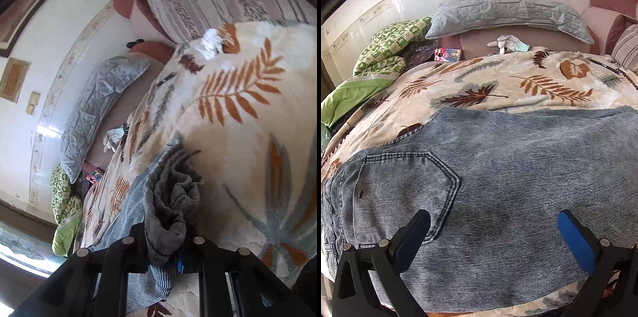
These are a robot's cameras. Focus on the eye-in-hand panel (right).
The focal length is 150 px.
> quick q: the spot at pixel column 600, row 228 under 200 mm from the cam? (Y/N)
Y
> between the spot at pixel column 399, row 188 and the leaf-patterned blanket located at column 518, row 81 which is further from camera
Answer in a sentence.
Of the spot at pixel column 399, row 188 and the leaf-patterned blanket located at column 518, row 81, the camera is farther from the leaf-patterned blanket located at column 518, row 81.
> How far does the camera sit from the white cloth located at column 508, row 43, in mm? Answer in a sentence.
The white cloth located at column 508, row 43 appears at a camera distance of 474 mm.
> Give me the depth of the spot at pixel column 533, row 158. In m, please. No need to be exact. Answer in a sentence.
The distance between the lens and the spot at pixel column 533, row 158 is 0.14 m.
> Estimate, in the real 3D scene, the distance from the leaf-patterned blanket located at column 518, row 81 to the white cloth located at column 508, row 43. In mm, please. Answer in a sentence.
The real-world distance between the leaf-patterned blanket located at column 518, row 81 and the white cloth located at column 508, row 43 is approximately 345 mm.
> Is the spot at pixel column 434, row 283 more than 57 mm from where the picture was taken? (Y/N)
Y
